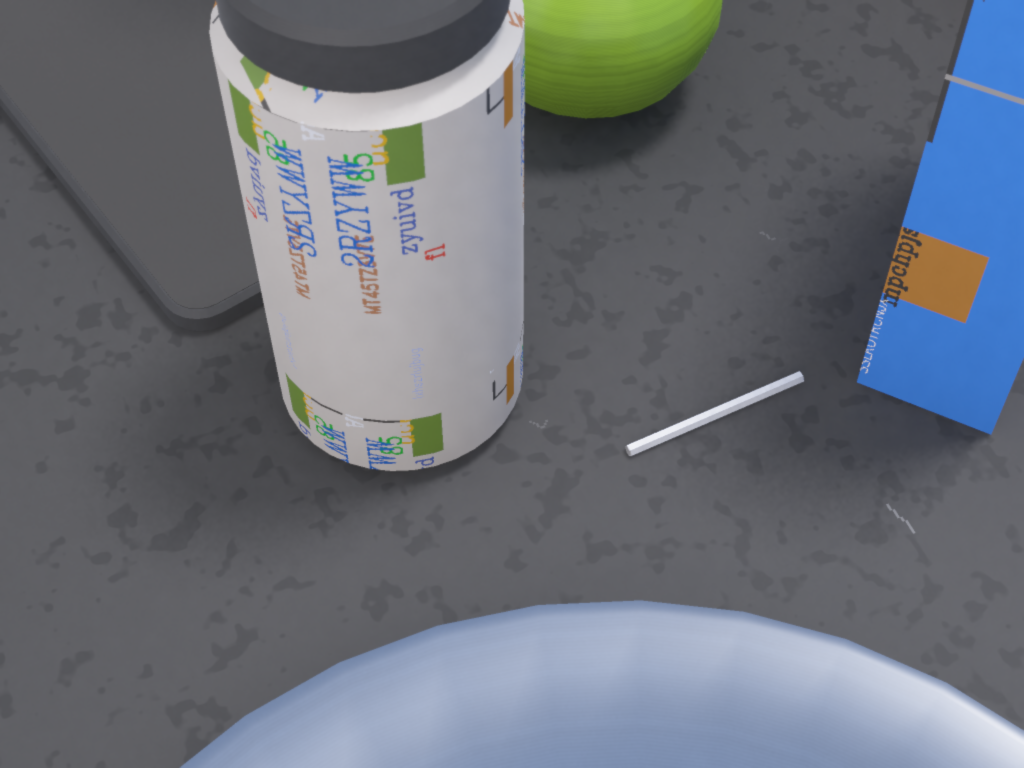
Who is nearer to the camera, the surface at (987, 242) or the surface at (428, 34)?
=> surface at (428, 34)
Which object lies further away from the lens, the surface at (690, 2) or the surface at (312, 130)?
=> surface at (690, 2)
depth from camera for the surface at (191, 499)
I need it in centimetres.
=> 38.7
I want to know how far the surface at (283, 109) is from the camera. I need it in centimetres.
=> 29.4
What's the camera's distance to the surface at (937, 736)? I need it in centimetres.
=> 33.3
How far apart are the surface at (312, 130) and the surface at (191, 499) in real space, point to point? I need it in centimetres.
=> 12.5
How far is the surface at (987, 242) from the surface at (428, 34)? I need it in centimetres.
=> 13.9
